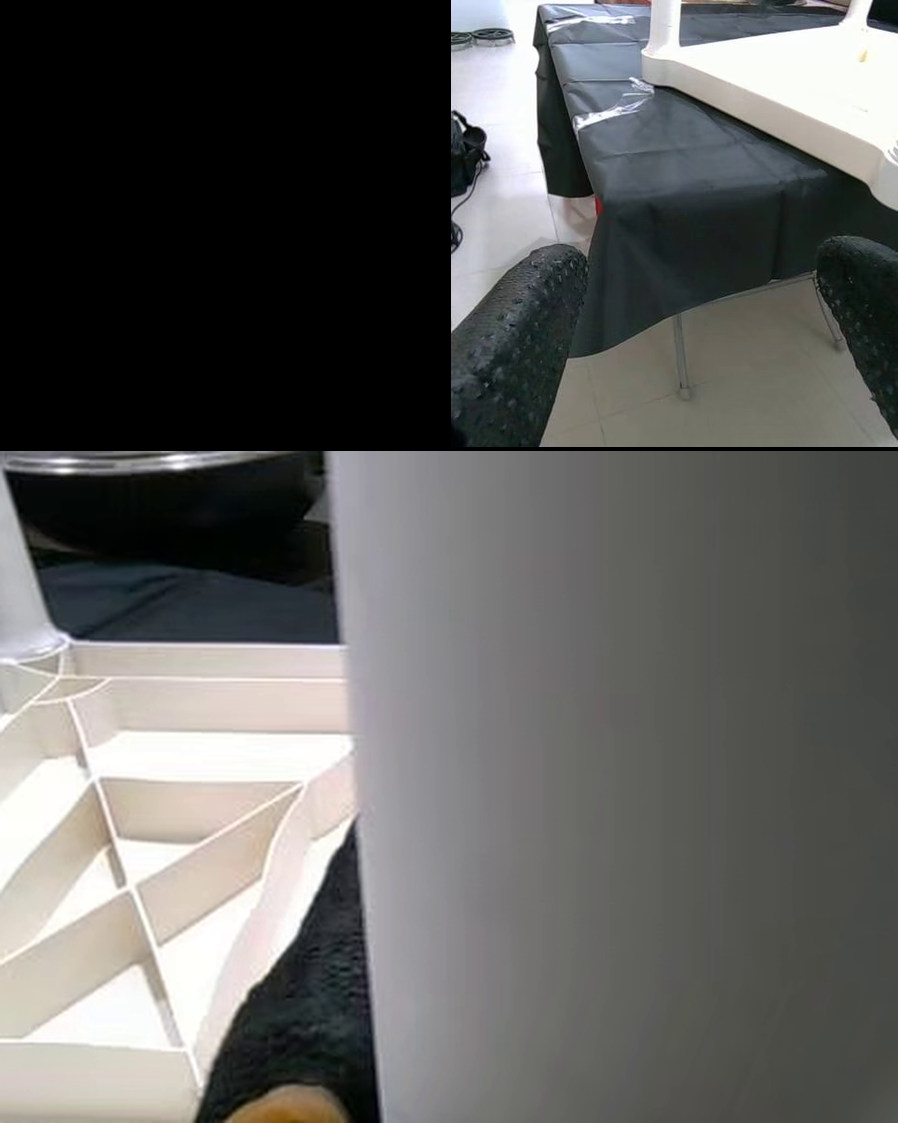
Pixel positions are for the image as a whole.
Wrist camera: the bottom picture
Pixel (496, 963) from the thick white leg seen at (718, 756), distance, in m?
0.022 m.
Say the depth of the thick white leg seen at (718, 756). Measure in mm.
50 mm.
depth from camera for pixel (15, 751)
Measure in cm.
44.2 cm.
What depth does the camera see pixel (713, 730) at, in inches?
1.9 in.
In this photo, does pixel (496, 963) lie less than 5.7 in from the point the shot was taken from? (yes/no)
Yes.
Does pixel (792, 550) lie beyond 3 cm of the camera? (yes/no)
Yes.
